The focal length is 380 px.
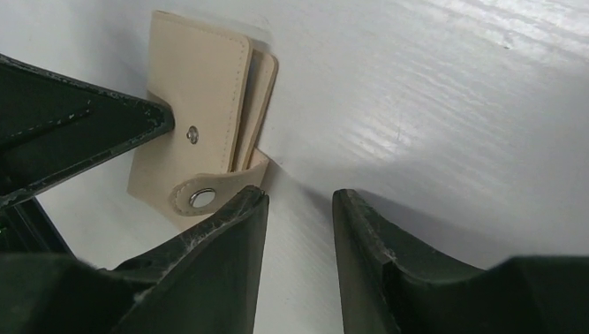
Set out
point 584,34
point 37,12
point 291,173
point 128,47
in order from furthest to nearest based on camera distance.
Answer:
point 37,12 > point 128,47 > point 291,173 > point 584,34

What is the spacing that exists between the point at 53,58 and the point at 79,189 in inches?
4.11

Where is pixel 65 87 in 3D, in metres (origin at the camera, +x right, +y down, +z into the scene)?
(-0.104, -0.037, 0.174)

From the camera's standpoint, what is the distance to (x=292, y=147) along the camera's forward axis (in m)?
0.17

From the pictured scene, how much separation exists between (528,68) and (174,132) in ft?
0.53

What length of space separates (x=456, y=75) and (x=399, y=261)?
0.238 ft

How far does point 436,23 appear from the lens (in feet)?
0.40

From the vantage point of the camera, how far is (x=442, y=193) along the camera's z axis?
0.13 m

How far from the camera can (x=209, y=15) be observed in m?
0.19

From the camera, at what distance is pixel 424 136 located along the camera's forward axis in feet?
0.43

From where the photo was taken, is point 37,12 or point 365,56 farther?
point 37,12

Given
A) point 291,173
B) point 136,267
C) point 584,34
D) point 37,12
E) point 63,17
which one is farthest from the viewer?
point 37,12

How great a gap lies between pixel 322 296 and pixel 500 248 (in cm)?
7.8

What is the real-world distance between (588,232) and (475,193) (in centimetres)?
3.2

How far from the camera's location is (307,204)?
0.17 m

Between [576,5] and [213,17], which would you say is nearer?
[576,5]

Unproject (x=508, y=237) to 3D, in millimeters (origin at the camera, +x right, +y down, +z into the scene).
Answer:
(68, 22, 119)

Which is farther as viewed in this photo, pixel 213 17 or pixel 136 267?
pixel 213 17

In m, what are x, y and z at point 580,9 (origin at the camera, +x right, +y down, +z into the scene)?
(0.079, -0.043, 0.099)

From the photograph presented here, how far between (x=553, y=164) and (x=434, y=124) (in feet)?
0.12

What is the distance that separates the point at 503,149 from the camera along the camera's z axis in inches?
4.58

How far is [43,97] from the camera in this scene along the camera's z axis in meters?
0.17

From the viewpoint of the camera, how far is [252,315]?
0.12m
